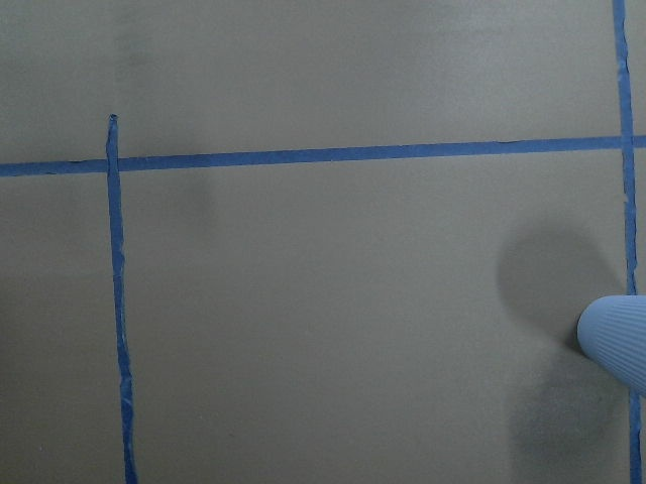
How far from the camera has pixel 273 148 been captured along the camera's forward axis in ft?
1.18

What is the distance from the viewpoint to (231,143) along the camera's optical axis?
0.36 m

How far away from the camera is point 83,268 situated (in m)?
0.36

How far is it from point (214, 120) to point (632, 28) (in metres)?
0.34

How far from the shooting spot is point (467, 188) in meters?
0.37

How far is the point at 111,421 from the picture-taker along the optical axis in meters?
0.36

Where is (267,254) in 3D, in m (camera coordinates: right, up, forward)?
(-0.043, -0.008, 0.361)

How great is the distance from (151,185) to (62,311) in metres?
0.12

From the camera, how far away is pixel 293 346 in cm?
36.3

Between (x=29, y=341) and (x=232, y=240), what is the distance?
172 mm

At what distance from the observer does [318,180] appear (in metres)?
0.36

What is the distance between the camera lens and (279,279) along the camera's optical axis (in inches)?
14.25

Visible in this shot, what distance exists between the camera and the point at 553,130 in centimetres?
36.7

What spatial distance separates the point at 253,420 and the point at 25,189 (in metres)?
0.25

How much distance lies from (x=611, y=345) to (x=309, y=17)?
321mm

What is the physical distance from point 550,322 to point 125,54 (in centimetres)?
38.8

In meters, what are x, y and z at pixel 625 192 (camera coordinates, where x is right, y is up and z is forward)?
(0.238, 0.042, 0.370)

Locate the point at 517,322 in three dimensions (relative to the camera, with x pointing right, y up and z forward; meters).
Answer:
(0.152, -0.061, 0.369)
